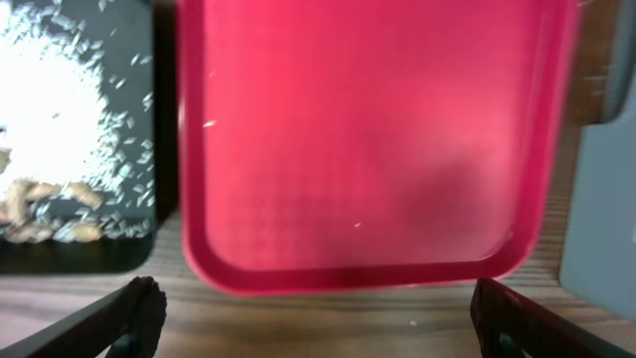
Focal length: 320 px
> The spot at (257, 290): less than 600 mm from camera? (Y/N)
Y.
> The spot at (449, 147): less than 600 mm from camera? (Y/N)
Y.
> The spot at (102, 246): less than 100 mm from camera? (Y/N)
N.
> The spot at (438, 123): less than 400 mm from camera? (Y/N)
Y.
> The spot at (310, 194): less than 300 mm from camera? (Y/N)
Y.
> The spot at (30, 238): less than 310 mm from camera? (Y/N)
Y.
